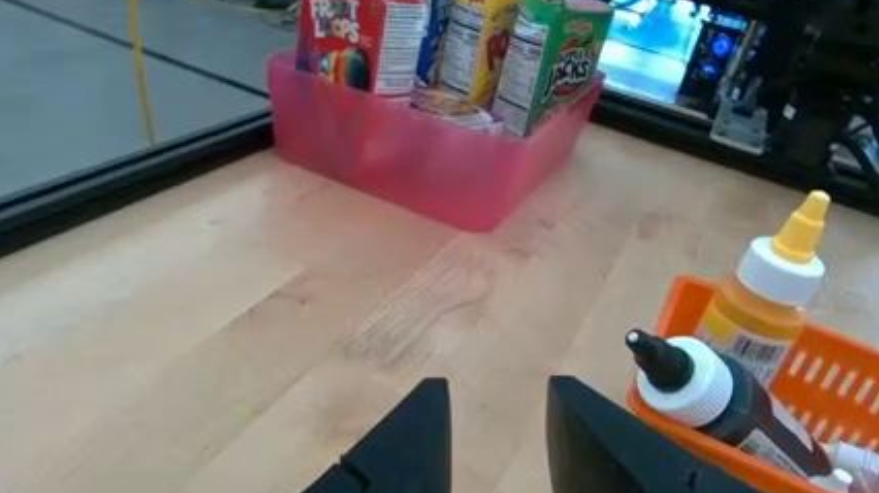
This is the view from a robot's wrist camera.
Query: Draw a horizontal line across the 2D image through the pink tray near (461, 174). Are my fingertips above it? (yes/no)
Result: No.
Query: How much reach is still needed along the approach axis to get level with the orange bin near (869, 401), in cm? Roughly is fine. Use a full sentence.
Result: Looking down the gripper's axis, the fingertips are behind the orange bin near (869, 401) by 16 cm.
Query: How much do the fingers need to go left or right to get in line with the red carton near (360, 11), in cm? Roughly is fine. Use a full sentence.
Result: To be in line with the red carton near (360, 11), the fingertips should slide 6 cm to the left.
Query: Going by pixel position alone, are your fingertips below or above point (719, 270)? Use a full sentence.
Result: The fingertips appear below point (719, 270) in the image.
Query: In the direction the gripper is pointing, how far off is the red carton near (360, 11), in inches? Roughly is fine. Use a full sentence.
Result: Counting only the direction the gripper points, the red carton near (360, 11) is ahead of the jaw tips by 13 in.
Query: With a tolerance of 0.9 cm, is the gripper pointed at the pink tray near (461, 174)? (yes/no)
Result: No.
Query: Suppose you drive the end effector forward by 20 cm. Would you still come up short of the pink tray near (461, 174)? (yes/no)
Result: Yes.
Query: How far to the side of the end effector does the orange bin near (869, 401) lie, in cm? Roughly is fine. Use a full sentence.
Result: The lateral shift required before the jaws line up with the orange bin near (869, 401) is 18 cm to the right.
